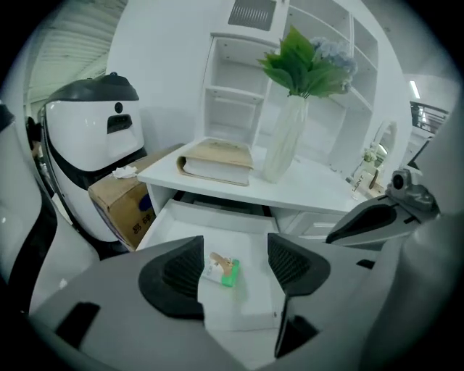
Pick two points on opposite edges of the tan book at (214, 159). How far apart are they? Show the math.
Real span: about 14.8 cm
Edge pixels: (182, 153), (252, 166)
Span in pixels = sqrt((252 - 182)^2 + (166 - 153)^2) = 71 px
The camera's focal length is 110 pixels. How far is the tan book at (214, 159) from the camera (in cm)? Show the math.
Depth = focal length * real span / span in pixels = 110 * 14.8 / 71 = 22.9 cm
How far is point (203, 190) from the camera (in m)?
0.207
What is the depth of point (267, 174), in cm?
26.9
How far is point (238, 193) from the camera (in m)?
0.212
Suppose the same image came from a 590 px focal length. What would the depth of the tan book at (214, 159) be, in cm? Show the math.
Depth = focal length * real span / span in pixels = 590 * 14.8 / 71 = 123.0 cm
